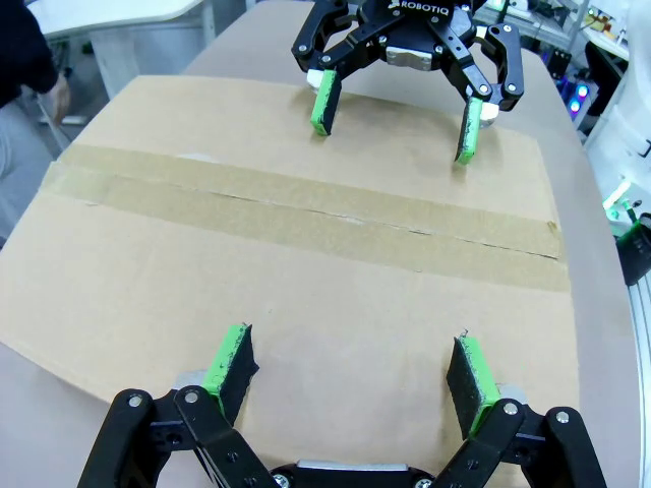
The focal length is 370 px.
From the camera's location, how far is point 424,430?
0.127 m

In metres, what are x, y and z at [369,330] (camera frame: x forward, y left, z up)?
(0.151, -0.018, -0.034)

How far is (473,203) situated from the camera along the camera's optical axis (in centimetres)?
20.3

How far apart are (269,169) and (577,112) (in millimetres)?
2065

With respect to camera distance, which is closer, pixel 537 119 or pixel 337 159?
pixel 337 159

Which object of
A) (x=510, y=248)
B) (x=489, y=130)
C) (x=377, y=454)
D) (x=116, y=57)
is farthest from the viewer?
(x=116, y=57)

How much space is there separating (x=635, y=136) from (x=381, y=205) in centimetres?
51.5

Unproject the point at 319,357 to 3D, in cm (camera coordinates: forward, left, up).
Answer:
(14.4, 0.3, -4.3)

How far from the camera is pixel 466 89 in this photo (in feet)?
0.725

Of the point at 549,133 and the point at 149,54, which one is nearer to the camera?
the point at 549,133

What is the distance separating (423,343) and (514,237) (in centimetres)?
9.0

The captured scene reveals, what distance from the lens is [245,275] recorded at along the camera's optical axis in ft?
0.561

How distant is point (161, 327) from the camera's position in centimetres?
14.7

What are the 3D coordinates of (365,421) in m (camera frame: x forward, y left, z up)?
(0.129, -0.015, -0.065)

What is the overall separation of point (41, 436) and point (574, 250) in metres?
0.513

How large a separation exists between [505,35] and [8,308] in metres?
0.356

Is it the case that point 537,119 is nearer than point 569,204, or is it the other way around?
point 569,204

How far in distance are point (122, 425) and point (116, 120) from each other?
24.4 centimetres

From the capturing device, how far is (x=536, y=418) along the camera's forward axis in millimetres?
89

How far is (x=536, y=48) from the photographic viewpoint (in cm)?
129.6

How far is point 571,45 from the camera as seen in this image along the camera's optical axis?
45.02 inches

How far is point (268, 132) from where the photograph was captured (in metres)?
0.232

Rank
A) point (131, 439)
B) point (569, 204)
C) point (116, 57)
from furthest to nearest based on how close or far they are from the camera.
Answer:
point (116, 57)
point (569, 204)
point (131, 439)
